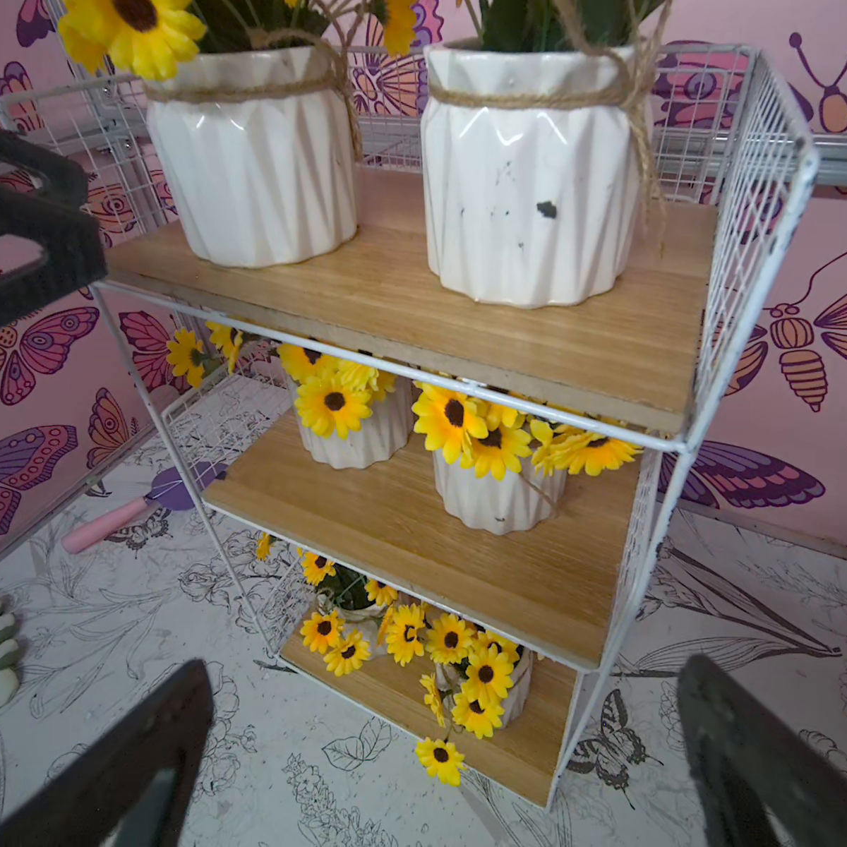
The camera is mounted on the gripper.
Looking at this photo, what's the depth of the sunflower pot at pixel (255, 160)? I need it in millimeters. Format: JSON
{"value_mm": 201}
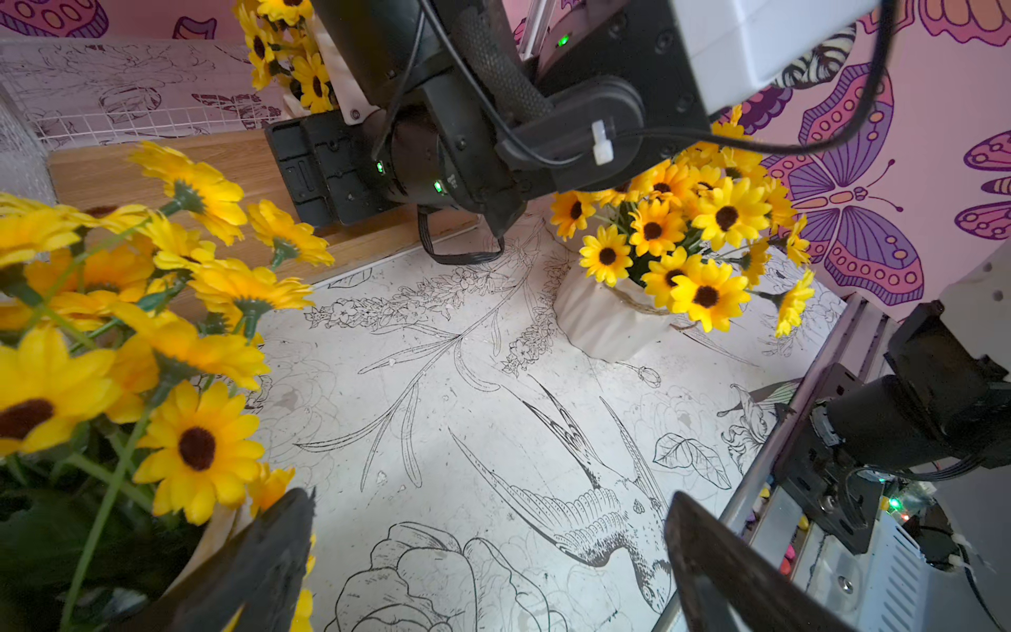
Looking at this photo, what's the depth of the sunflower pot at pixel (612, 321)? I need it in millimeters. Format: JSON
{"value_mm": 281}
